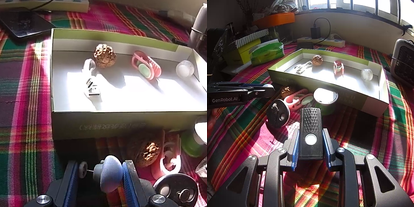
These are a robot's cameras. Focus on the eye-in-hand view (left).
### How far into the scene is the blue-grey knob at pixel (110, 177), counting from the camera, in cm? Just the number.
10.8

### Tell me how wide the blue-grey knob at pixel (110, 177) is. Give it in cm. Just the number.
2.0

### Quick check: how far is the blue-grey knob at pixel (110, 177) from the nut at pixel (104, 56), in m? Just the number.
0.149

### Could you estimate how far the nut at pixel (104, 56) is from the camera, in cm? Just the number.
20.3

